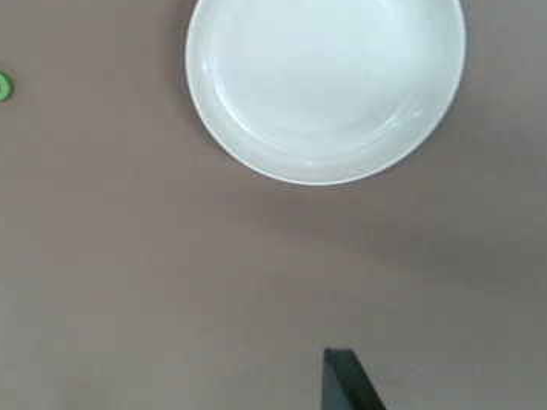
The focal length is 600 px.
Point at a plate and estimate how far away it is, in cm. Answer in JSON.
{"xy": [328, 39], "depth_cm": 44.4}
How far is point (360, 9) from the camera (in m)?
0.43
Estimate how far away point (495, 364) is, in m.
0.54
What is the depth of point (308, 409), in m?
0.58
